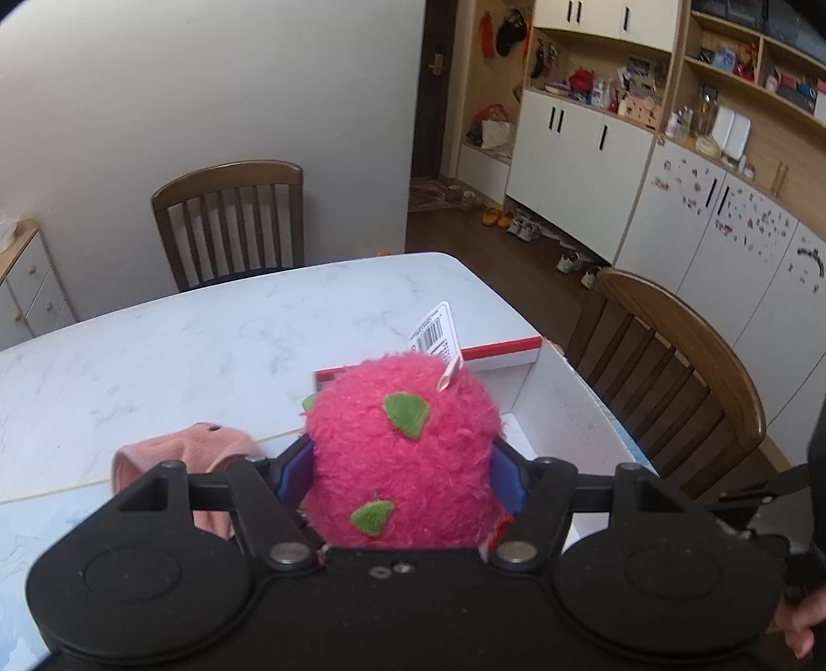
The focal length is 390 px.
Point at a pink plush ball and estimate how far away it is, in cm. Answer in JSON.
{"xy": [434, 478], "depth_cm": 11.5}
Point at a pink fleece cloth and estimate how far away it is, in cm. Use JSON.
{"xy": [207, 448], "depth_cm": 28.3}
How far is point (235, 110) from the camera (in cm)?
83.6
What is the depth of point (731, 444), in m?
0.443
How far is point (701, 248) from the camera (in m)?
1.307
